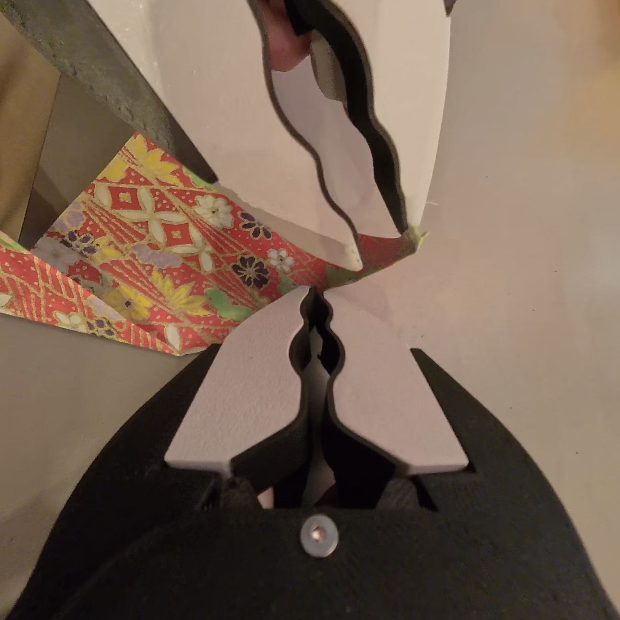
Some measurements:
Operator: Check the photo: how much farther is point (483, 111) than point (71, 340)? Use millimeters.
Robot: 77 mm.
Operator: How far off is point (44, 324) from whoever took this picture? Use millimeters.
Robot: 119 mm.
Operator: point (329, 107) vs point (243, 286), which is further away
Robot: Point (329, 107).
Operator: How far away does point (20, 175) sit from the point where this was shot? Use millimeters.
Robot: 168 mm.
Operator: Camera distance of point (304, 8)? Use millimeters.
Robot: 77 mm.
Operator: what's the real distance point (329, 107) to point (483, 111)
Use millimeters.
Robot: 103 mm.
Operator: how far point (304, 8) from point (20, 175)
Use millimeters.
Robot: 173 mm.
